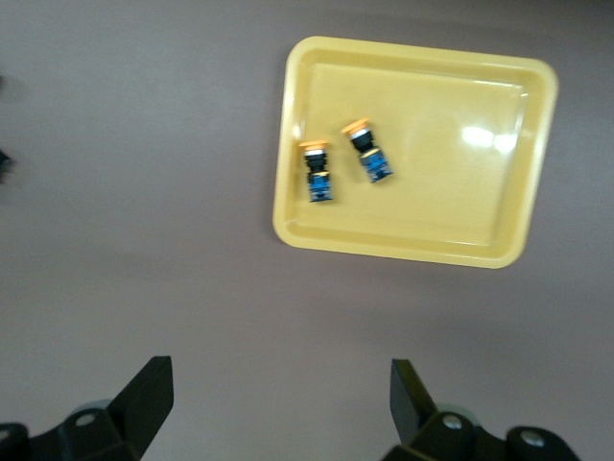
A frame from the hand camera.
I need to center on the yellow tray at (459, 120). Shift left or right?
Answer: right
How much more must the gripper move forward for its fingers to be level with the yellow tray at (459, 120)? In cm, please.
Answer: roughly 34.1 cm
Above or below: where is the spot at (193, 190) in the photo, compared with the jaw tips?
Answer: above
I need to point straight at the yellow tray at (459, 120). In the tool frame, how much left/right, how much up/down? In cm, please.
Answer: right by 21.0 cm / up by 16.7 cm
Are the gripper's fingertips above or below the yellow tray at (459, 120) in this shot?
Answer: below
